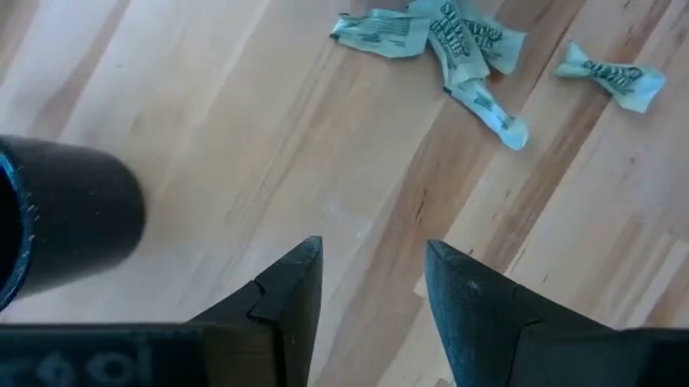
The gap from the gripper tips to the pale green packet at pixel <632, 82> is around 20.8 centimetres.
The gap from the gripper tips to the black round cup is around 16.4 centimetres.
